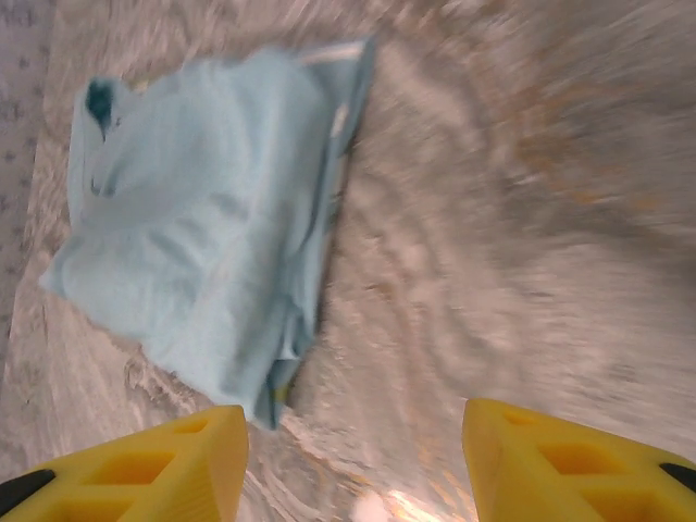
[INFO] farthest of pixel (185, 60) and pixel (377, 475): pixel (185, 60)
[INFO] camera range to pixel (248, 347): 6.9 inches
[INFO] pixel (230, 289) observed depth: 6.8 inches
[INFO] pixel (128, 173) depth estimate: 9.3 inches
[INFO] true distance pixel (185, 60) to pixel (314, 56): 5.1 inches
[INFO] Distance (pixel (248, 347), pixel (128, 173)): 5.2 inches
[INFO] distance from camera to pixel (277, 306): 7.2 inches
[INFO] distance between pixel (377, 475) and pixel (230, 289): 3.7 inches
